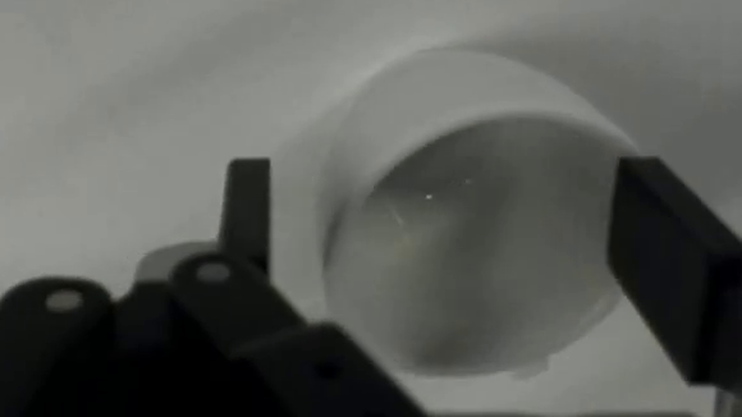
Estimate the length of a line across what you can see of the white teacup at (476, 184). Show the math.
Physical size ≈ 7.1 cm
Edge pixels: (457, 375), (489, 54)
Size in pixels = √((489 − 457)² + (375 − 54)²) = 323 px
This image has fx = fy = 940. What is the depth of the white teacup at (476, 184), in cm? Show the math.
Depth = focal length × physical size ÷ size in pixels = 940 × 7.1 ÷ 323 = 20.7 cm
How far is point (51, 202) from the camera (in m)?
0.215
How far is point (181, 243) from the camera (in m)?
0.226
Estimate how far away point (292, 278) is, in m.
0.235
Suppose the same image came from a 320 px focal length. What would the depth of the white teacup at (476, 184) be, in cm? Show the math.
Depth = focal length × physical size ÷ size in pixels = 320 × 7.1 ÷ 323 = 7.0 cm
